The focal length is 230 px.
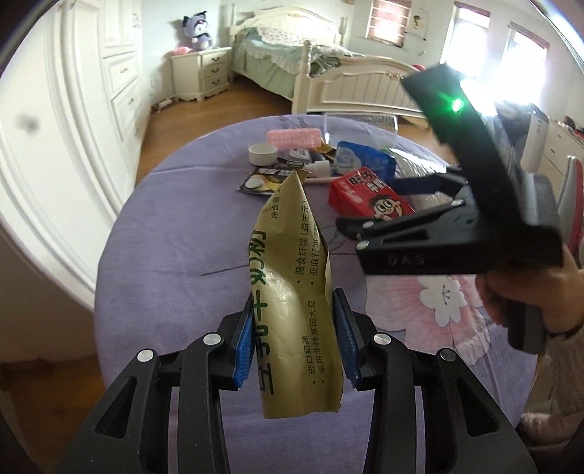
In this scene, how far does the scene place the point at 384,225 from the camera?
0.399 ft

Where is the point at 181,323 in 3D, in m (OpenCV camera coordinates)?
(-0.081, 0.058, 0.142)

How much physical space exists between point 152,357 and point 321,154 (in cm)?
27.4

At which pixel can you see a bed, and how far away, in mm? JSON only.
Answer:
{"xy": [329, 73], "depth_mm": 1196}

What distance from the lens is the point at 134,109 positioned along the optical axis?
0.987 meters

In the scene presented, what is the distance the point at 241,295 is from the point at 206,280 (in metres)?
0.030

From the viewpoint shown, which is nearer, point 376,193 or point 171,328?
point 171,328

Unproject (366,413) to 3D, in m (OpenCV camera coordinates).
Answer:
(0.050, 0.117, 0.118)

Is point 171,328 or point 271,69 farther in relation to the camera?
point 271,69

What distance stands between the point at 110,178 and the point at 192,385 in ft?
2.903

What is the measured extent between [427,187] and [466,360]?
167mm

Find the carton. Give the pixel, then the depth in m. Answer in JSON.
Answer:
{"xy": [365, 197], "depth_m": 0.192}

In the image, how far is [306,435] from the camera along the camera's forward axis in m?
0.108

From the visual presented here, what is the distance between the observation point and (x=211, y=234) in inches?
7.42

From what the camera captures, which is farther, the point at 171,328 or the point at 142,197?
the point at 142,197

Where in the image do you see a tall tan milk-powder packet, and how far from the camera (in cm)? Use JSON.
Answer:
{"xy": [292, 292], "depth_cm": 10.1}

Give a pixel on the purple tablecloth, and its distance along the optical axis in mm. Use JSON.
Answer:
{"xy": [175, 255], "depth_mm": 173}

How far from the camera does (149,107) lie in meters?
1.575

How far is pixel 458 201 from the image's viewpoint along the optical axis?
99 millimetres

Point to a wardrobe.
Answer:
(91, 109)

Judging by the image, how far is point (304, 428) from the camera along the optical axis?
11.1 cm

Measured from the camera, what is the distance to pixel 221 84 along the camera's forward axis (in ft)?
6.532
